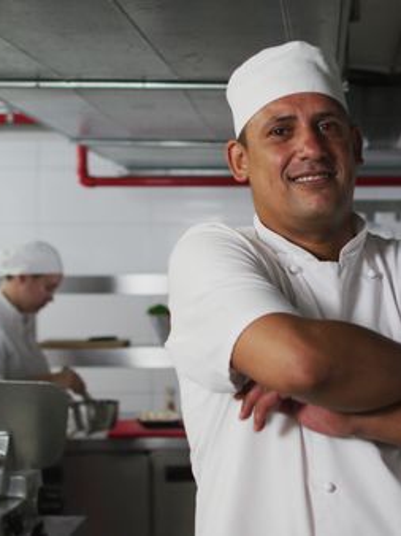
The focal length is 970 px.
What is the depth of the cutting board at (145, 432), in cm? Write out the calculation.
Edges: (107, 432), (184, 431)
Physical size ≈ 32.6 cm
Apparent size = sqrt((184 - 107)^2 + (432 - 431)^2) = 77 px
Distance from the camera = focal length * physical size / apparent size = 970 * 32.6 / 77 = 410.7 cm
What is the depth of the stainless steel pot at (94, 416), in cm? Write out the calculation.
Edges: (72, 416), (118, 416)
Physical size ≈ 19.2 cm
Apparent size = 118 - 72 = 46 px
Distance from the camera = focal length * physical size / apparent size = 970 * 19.2 / 46 = 404.9 cm
